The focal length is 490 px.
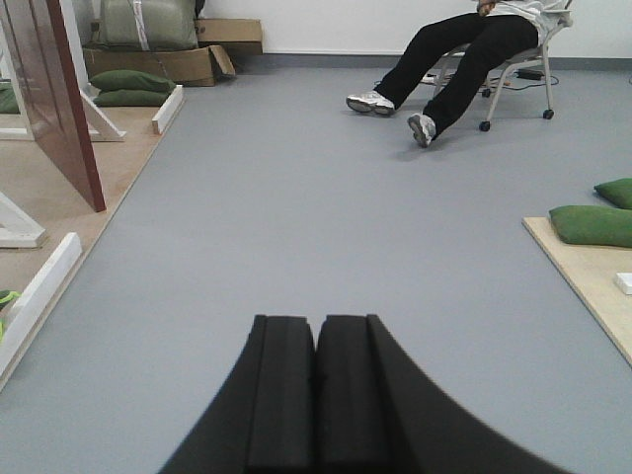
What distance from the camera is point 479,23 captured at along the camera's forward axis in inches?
108.87

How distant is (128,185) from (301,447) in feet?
7.162

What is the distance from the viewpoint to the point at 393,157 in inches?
96.97

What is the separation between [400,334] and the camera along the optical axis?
1.382m

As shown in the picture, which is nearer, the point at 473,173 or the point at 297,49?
the point at 473,173

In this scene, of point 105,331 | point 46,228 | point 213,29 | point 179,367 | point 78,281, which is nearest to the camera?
point 179,367

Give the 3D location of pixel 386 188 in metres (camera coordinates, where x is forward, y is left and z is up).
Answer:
(2.176, -0.317, 0.145)

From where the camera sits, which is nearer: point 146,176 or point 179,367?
point 179,367

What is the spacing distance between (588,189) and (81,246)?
2.101 m

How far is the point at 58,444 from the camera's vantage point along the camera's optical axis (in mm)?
1076

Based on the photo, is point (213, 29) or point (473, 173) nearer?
point (473, 173)

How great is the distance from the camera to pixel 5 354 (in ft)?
4.027

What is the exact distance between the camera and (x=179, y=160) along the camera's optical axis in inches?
93.39

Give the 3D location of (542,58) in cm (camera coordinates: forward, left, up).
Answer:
(279.8, -129.1, 92.1)

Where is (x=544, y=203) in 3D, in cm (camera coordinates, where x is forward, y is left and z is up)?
(207.4, -96.7, 7.0)

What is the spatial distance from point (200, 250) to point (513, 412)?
109.5 cm

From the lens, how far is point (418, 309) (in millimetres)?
1487

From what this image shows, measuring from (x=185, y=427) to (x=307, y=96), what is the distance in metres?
2.568

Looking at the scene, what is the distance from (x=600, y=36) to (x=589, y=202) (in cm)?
253.5

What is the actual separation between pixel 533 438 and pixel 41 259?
154.2cm

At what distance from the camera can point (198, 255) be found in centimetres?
169.8

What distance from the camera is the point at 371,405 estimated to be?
0.106 metres

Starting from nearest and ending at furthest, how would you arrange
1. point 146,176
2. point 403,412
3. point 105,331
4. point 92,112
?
point 403,412 → point 105,331 → point 146,176 → point 92,112
